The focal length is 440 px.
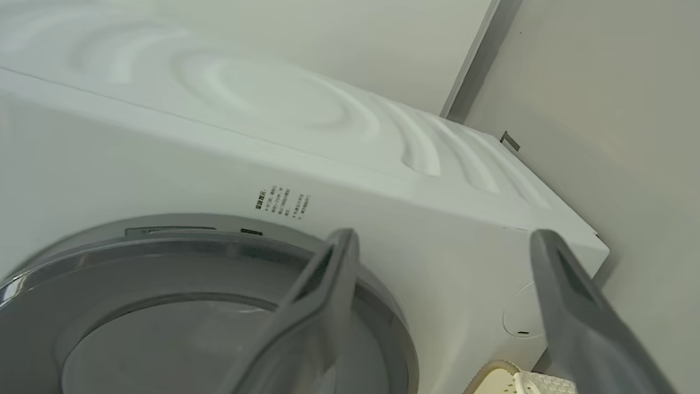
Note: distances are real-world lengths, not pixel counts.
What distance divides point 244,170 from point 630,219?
0.504 metres

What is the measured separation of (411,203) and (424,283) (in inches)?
4.18

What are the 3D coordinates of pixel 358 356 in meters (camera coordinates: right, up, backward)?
(0.008, -0.188, -0.516)

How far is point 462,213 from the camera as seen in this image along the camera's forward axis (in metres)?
0.481

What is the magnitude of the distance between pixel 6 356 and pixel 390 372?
0.388 meters

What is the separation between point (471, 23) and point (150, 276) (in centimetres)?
83.8

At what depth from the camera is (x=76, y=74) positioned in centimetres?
44.6

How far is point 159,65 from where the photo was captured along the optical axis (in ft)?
1.739

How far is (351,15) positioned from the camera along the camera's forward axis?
0.958 m

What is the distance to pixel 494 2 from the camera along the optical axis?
3.142 feet

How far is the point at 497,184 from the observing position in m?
0.641

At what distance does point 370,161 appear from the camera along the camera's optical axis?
1.710ft

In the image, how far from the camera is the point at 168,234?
0.422 meters

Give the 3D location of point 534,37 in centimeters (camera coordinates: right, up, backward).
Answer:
(41.5, 36.5, -97.0)

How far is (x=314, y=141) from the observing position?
50.5cm

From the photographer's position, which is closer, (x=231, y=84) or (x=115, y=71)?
(x=115, y=71)

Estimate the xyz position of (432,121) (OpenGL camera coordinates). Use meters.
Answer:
(0.154, 0.144, -0.827)

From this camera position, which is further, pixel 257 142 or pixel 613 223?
pixel 613 223

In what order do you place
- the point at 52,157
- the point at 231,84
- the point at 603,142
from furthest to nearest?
1. the point at 603,142
2. the point at 231,84
3. the point at 52,157

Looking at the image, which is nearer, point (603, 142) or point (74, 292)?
point (74, 292)

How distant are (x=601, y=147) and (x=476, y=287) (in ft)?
1.132

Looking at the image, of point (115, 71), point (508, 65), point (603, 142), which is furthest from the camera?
point (508, 65)

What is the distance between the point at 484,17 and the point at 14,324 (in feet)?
3.137
